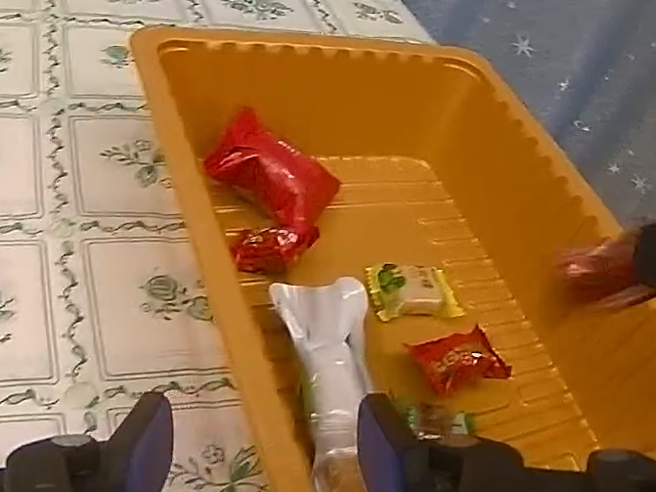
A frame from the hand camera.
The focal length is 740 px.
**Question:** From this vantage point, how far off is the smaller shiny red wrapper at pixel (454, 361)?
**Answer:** 30.6 cm.

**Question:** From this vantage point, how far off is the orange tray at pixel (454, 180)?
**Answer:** 41.6 cm.

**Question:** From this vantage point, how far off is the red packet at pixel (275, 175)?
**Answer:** 34.6 cm.

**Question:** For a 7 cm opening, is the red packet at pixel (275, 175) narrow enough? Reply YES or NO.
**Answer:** YES.

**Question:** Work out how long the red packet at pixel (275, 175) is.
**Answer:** 6.1 cm.

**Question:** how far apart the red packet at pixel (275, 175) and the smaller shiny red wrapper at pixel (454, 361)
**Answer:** 11.9 cm.

